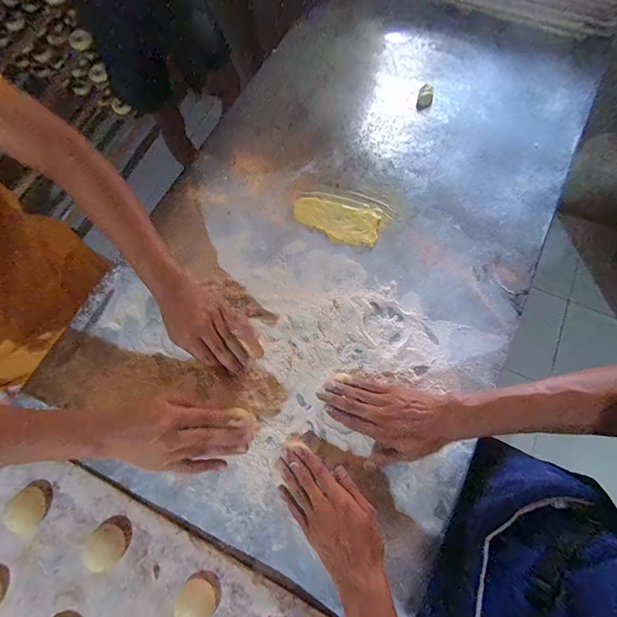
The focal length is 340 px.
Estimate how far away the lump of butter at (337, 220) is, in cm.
57.1
